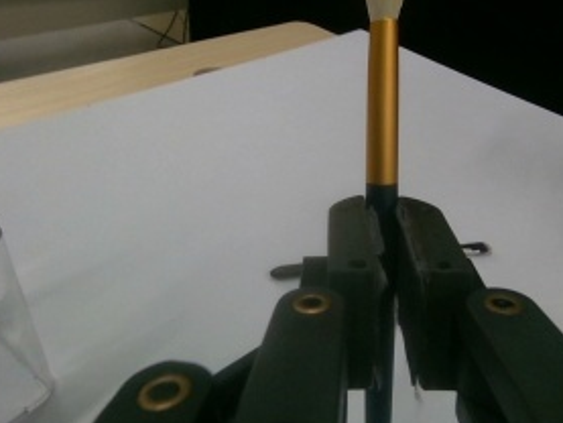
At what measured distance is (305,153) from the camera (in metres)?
0.352

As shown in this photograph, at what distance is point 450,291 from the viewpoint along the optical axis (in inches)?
2.79

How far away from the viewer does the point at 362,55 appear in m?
0.537

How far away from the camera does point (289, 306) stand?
7.0 cm

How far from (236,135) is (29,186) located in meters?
0.144

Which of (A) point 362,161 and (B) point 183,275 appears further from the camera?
(A) point 362,161

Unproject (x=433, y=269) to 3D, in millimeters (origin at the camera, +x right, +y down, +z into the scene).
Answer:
(25, 10, 71)

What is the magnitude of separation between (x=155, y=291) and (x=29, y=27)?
59.88 inches

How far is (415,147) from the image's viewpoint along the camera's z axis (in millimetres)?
383

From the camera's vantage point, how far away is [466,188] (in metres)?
0.345

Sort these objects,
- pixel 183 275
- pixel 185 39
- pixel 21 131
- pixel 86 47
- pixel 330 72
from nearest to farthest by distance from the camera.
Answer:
pixel 183 275
pixel 21 131
pixel 330 72
pixel 86 47
pixel 185 39

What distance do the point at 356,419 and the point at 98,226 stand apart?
175 mm

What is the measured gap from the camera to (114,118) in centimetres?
35.3

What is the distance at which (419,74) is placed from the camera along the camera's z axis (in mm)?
518

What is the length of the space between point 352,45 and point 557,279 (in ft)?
1.291

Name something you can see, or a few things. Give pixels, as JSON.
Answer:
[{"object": "brush", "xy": [381, 94]}]

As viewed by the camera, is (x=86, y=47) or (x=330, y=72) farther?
(x=86, y=47)

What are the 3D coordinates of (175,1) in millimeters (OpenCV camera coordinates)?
(-414, -839, 1811)
